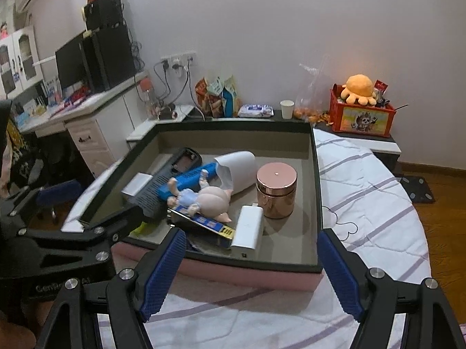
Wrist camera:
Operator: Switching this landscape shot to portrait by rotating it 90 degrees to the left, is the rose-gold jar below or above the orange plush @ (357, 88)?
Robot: below
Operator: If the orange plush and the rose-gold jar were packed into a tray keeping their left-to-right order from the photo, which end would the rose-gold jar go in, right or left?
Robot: left
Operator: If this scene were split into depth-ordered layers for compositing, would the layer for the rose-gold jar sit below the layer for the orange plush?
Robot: no
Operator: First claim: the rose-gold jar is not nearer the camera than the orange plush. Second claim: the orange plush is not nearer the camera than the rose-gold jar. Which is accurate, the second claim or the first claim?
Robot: the second claim
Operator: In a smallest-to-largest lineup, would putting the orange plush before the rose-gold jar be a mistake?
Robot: yes
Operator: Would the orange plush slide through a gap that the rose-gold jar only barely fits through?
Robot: no
